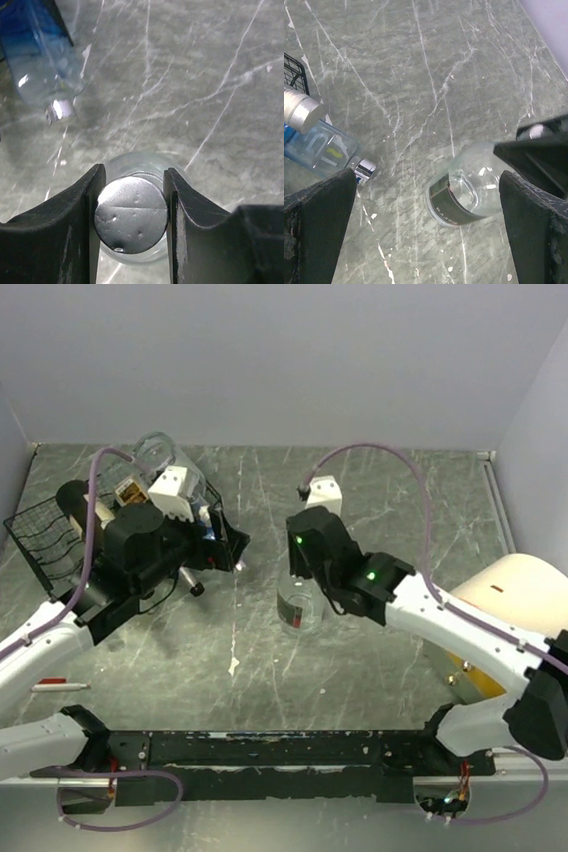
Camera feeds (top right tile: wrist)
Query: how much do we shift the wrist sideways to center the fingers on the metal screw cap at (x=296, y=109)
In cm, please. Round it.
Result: It's 12 cm left.
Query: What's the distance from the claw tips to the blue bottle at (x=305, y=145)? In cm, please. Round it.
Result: Roughly 22 cm.
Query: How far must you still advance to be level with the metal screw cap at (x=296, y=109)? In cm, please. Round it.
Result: 8 cm forward.
